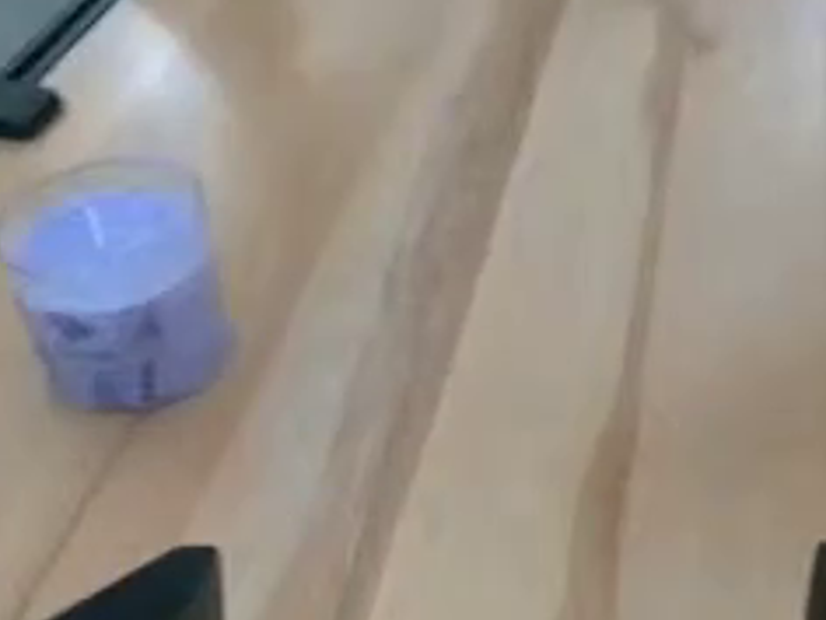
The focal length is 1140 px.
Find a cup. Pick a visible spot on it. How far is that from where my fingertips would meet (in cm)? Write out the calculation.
Where the fingertips would meet: pixel (511, 584), depth ≈ 10.9 cm
Cup: pixel (106, 232), depth ≈ 27.5 cm
Ahead = object depth − fingertip depth = 27.5 − 10.9 = 16.6 cm
Right of the fingertips ≈ -8.2 cm
Down from the fingertips ≈ -5.7 cm
Straight-line distance = √(ahead² + right² + down²) = √(16.6² + (-8.2)² + (-5.7)²) = 19.4 cm
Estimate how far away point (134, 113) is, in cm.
39.6
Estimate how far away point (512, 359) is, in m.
0.283
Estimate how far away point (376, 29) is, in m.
0.428
